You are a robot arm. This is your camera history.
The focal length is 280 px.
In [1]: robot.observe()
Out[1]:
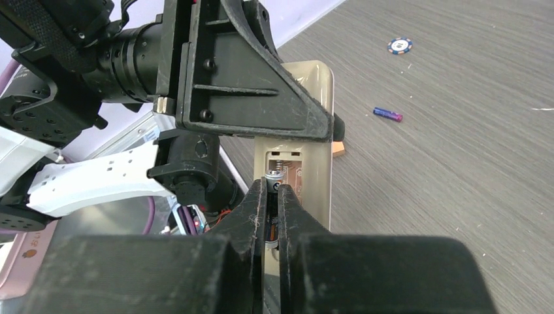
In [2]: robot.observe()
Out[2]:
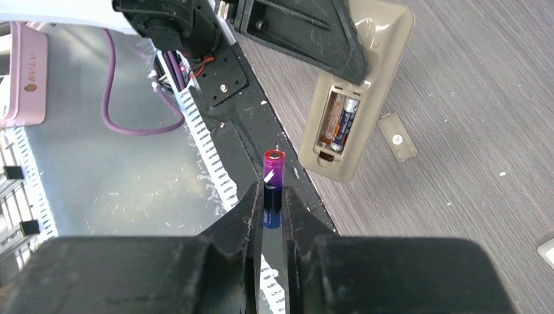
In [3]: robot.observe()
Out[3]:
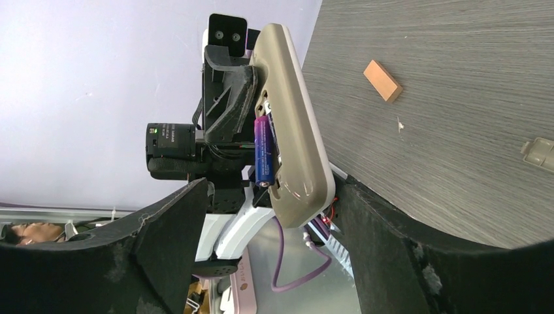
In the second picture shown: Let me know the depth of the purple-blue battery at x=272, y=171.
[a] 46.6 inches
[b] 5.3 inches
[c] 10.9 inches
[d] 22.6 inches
[b]
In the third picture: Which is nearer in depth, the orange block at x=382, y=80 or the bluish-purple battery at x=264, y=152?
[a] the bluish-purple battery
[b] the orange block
[a]
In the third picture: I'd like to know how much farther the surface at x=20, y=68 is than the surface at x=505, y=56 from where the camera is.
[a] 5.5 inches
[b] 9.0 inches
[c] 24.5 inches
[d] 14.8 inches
[b]
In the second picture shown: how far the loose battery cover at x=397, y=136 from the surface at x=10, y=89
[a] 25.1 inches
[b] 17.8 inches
[a]
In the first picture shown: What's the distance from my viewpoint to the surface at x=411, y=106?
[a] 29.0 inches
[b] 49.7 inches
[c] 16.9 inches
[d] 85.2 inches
[c]
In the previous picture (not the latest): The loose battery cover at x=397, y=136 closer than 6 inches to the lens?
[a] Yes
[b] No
[b]
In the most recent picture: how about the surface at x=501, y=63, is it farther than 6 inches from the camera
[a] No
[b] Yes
[b]
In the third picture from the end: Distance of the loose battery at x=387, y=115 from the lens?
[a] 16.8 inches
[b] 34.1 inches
[a]
